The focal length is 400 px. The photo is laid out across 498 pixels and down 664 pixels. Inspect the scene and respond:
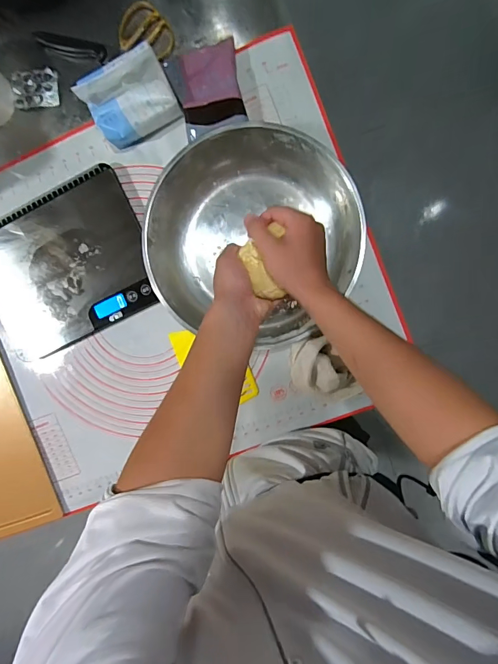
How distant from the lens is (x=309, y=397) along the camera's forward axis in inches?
25.71

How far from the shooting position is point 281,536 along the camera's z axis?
1.175ft

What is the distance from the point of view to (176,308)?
59.5 cm

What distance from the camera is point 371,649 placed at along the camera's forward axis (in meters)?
0.237

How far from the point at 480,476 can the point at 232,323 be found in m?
0.257

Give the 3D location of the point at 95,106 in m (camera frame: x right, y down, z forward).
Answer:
(-0.219, -0.322, 0.572)

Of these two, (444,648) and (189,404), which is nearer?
(444,648)

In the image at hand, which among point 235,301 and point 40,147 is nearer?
point 235,301

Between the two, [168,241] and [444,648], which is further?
[168,241]

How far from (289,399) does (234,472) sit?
151 mm

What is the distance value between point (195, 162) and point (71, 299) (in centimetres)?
30.0

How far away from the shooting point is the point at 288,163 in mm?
590

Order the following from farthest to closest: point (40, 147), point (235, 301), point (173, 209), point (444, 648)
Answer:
1. point (40, 147)
2. point (173, 209)
3. point (235, 301)
4. point (444, 648)

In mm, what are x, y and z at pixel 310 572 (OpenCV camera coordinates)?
(47, 182, 303)

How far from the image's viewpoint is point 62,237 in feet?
2.135

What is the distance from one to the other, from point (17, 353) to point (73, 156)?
0.343m

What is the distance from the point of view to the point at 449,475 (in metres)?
0.334

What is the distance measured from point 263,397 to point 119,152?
46.1 centimetres

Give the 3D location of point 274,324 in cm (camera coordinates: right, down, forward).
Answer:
(4.0, -1.2, 62.6)

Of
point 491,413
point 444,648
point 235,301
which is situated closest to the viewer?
point 444,648

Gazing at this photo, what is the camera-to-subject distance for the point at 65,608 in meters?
0.270

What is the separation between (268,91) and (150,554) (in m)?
0.635

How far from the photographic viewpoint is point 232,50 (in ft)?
1.954
